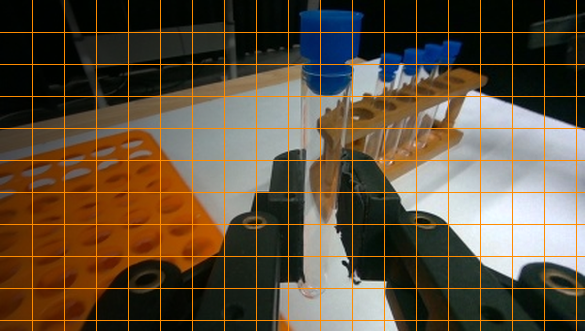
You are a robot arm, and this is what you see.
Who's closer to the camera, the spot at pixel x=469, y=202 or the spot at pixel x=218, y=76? the spot at pixel x=469, y=202
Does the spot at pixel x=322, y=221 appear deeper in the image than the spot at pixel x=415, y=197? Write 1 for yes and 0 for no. 0
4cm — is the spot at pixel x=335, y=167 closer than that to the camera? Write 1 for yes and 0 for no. 0
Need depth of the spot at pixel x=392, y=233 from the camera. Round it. ~8cm
